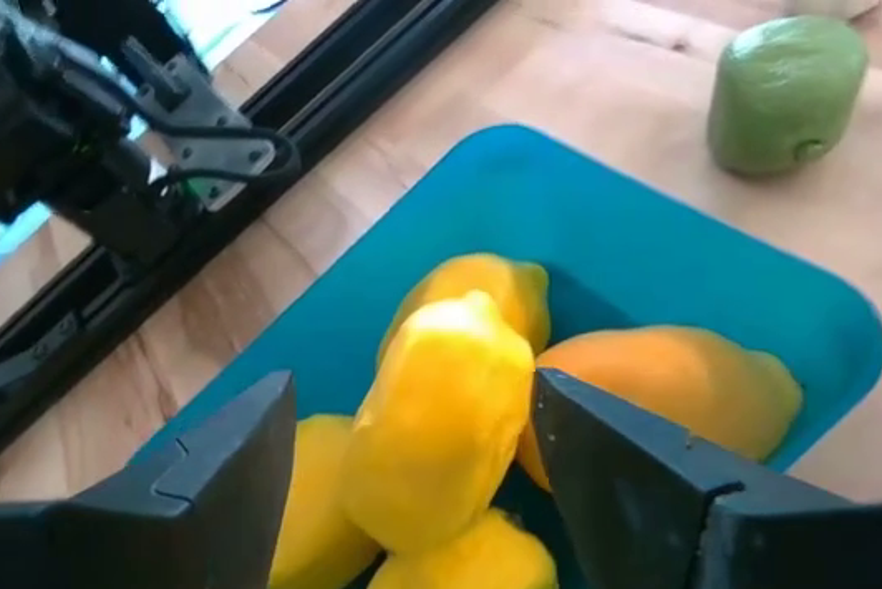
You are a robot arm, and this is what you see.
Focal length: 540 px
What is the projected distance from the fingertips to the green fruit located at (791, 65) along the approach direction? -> Around 0.095 m
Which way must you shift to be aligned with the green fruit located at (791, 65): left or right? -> Right
